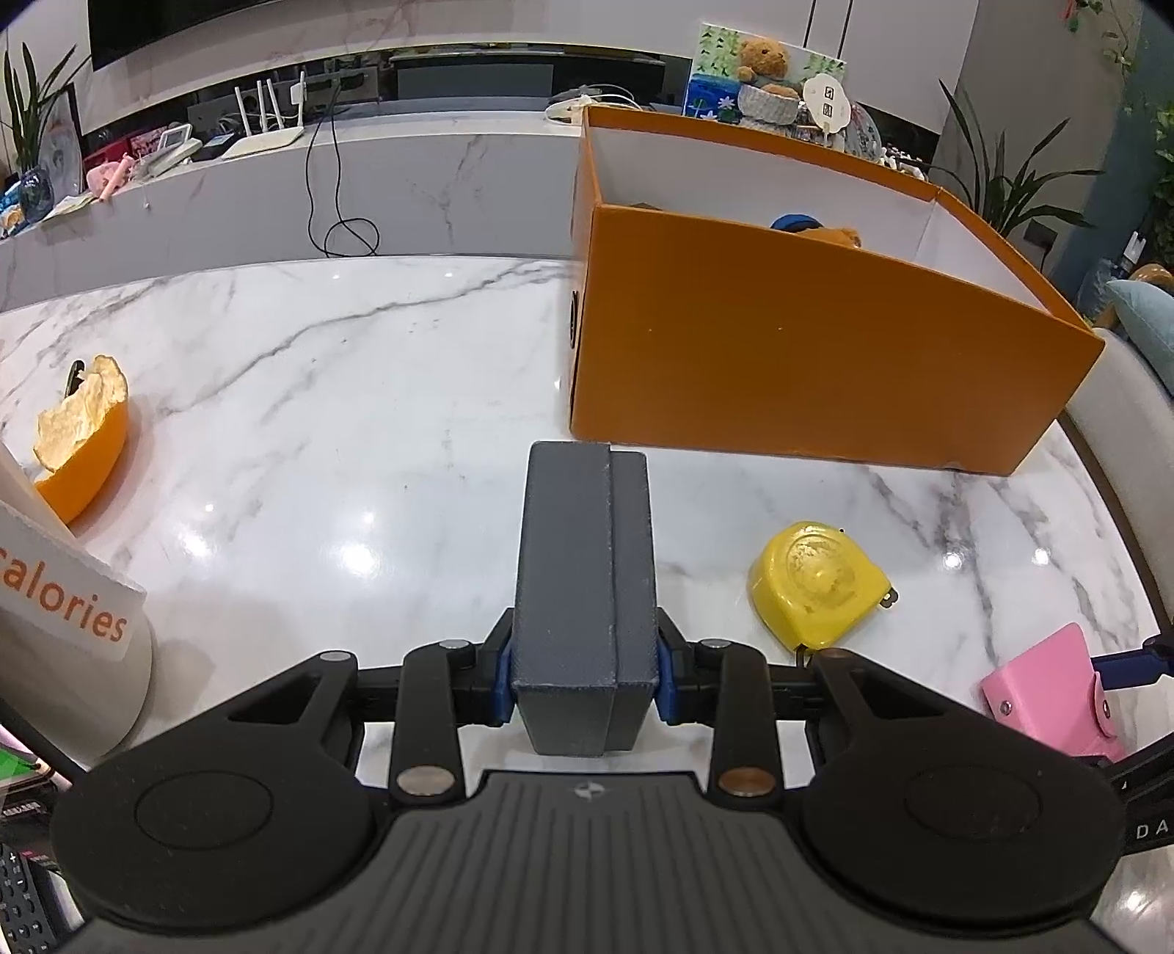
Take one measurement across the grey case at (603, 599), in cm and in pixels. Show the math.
True span ≈ 3.1 cm
Opposite edges: (515, 599), (657, 599)
Span in the image = 657 - 515 = 142 px
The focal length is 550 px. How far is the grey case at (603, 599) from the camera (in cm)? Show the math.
Distance = focal length × true span / span in the image = 550 × 3.1 / 142 = 12.0 cm
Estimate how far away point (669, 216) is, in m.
0.172
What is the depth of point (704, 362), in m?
0.224
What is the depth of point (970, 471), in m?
0.280
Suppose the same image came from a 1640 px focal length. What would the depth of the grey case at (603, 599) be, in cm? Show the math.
Distance = focal length × true span / span in the image = 1640 × 3.1 / 142 = 35.8 cm
